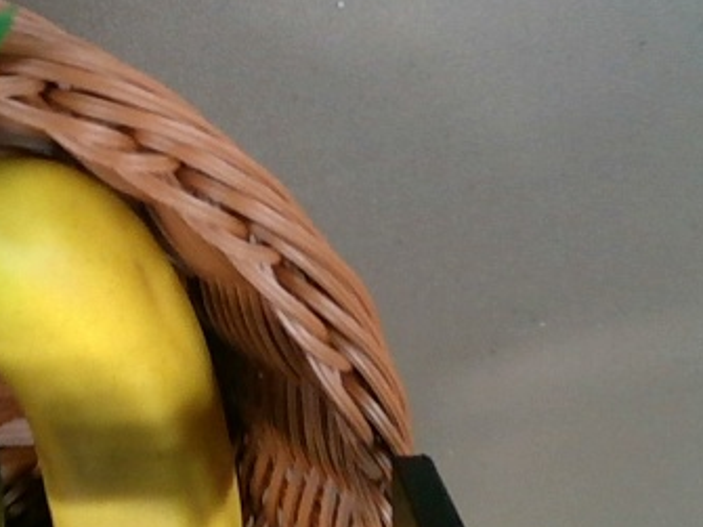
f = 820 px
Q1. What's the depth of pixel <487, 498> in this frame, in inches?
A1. 11.0 inches

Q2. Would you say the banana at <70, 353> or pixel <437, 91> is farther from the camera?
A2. Pixel <437, 91>

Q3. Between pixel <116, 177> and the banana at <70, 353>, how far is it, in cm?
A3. 3.2 centimeters

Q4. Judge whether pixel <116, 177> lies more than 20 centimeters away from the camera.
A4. No

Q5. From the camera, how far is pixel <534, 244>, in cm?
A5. 24.2 centimeters

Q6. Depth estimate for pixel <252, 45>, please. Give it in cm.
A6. 18.8 centimeters

